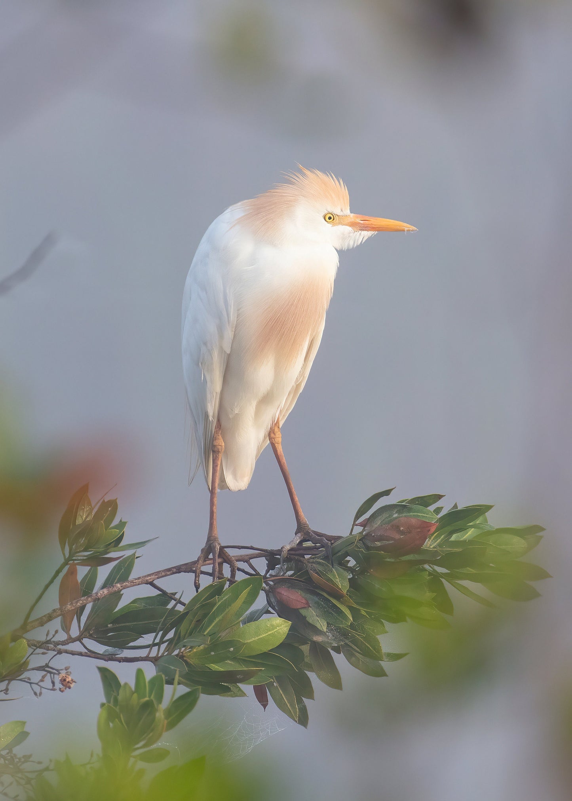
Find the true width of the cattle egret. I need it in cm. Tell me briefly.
Roughly 13.2 cm.
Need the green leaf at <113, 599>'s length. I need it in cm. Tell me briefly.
5.9 cm or so.
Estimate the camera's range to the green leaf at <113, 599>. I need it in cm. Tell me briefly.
I'd estimate 63.7 cm.
